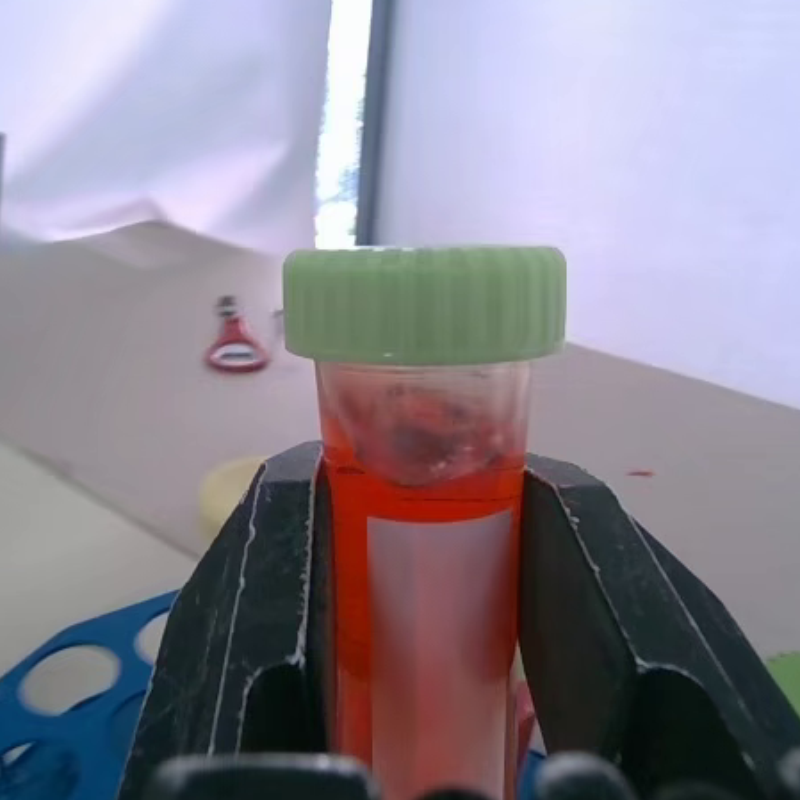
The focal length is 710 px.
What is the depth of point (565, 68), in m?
0.803
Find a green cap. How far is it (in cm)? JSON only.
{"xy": [423, 302], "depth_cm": 7.3}
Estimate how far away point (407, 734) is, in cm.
8.8
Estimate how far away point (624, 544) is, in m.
0.070
